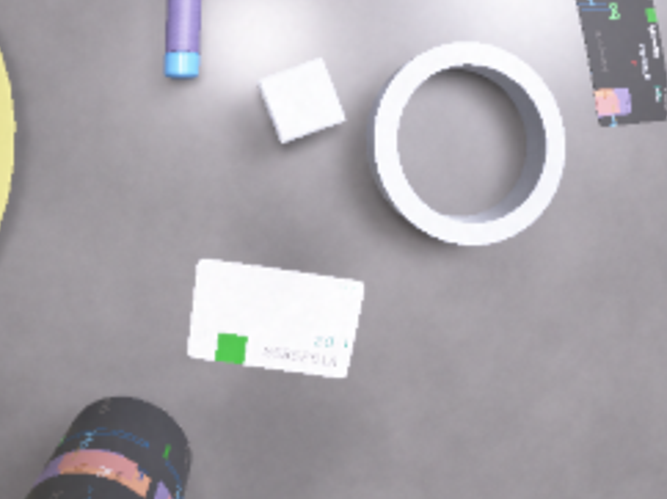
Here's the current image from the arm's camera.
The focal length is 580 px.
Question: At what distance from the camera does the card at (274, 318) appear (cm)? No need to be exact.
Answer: Around 30 centimetres

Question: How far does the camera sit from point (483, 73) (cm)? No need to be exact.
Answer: Around 28 centimetres

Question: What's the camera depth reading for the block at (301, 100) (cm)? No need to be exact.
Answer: Around 25 centimetres

